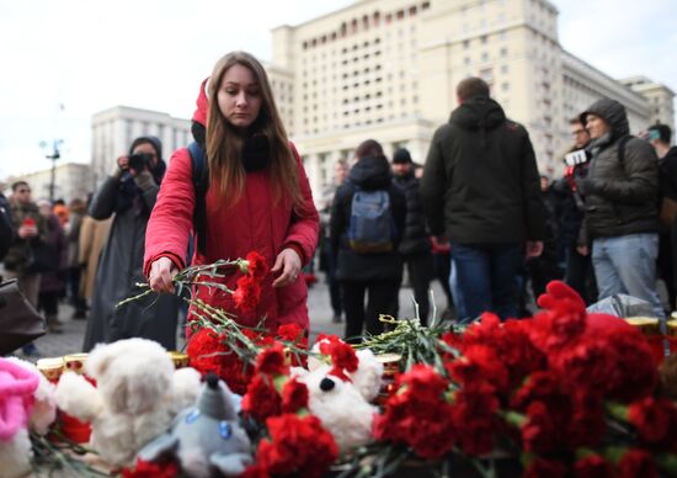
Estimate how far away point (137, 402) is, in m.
0.925
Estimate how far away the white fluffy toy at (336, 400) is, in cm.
100.7
